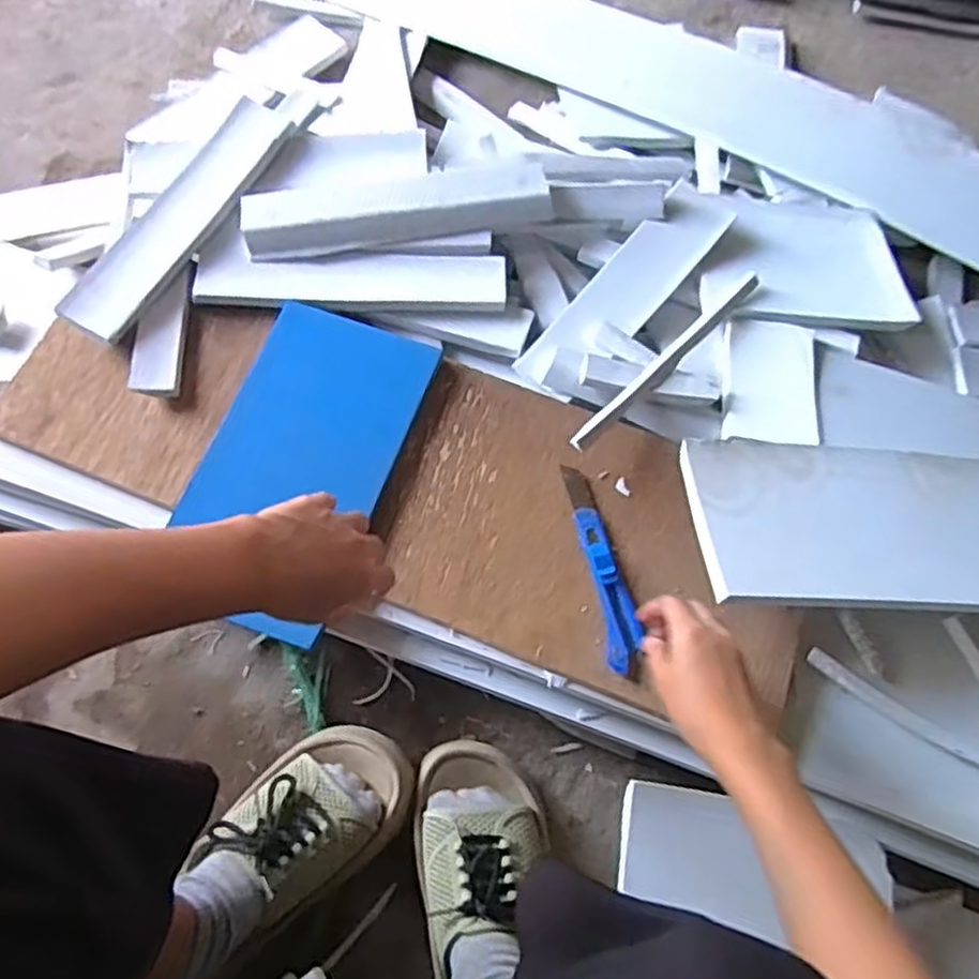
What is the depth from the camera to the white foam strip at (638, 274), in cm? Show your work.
Edge pixels: (712, 197), (544, 383)
Real span across the line of sight ≈ 24.1 cm
Apparent span = √((712 − 544)² + (383 − 197)²) = 251 px
Focal length ≈ 760 px
Distance = focal length × real span / apparent span = 760 × 24.1 / 251 = 73.0 cm
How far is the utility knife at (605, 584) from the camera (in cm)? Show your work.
Edge pixels: (584, 475), (633, 679)
Real span across the line of sight ≈ 17.0 cm
Apparent span = √((633 − 584)² + (679 − 475)²) = 210 px
Distance = focal length × real span / apparent span = 760 × 17.0 / 210 = 61.5 cm
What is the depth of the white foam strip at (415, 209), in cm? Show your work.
Edge pixels: (241, 231), (549, 189)
Real span across the line of sight ≈ 30.4 cm
Apparent span = √((549 − 241)² + (231 − 189)²) = 311 px
Distance = focal length × real span / apparent span = 760 × 30.4 / 311 = 74.3 cm
